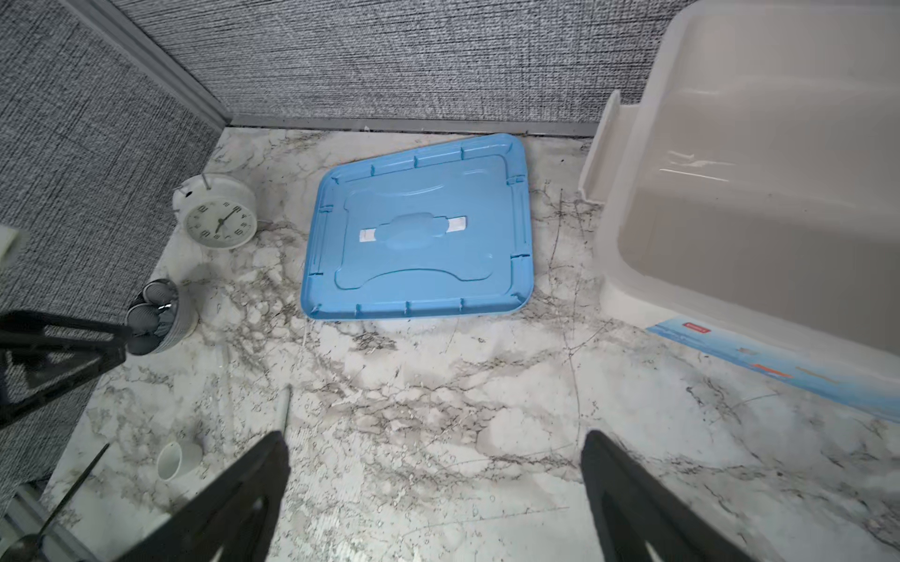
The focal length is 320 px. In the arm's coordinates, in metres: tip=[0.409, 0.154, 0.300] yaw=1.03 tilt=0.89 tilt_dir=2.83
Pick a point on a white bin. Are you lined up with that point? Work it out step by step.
White bin: at (748, 168)
Spot straight below the gripper: (504, 418)
Gap right in the image ≈ 0.283 m
Gap up in the image ≈ 0.232 m
Image right, in the arm's axes = (cos(yaw), sin(yaw)) = (cos(1.03), sin(1.03)) = (0.515, 0.857)
Image up, in the arm's axes = (-sin(yaw), cos(yaw)) = (-0.857, 0.515)
Move = gap right × image right + gap up × image up = 0.283 × (0.515, 0.857) + 0.232 × (-0.857, 0.515) = (-0.053, 0.362) m
Goal = tip + move = (0.409, 0.154) + (-0.053, 0.362) = (0.356, 0.516) m
Length of the move = √((-0.053)² + 0.362²) = 0.366 m
Lined up (within 0.02 m)? 0.366 ≥ 0.02, so no
